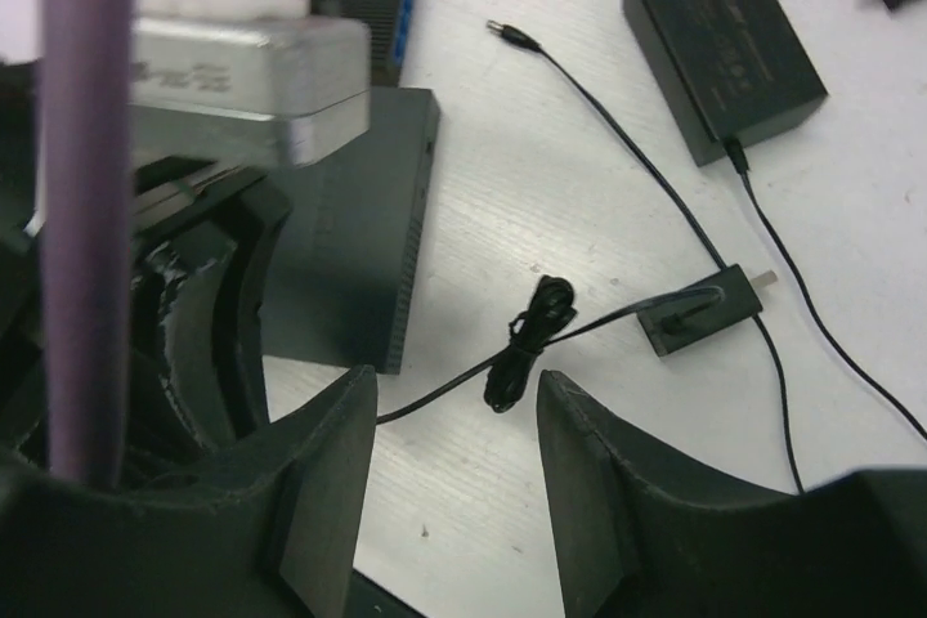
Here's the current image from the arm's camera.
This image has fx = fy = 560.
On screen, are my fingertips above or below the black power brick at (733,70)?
below
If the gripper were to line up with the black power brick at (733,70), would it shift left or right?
right
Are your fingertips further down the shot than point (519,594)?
no
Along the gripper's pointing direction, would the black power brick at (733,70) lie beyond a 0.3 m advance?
no
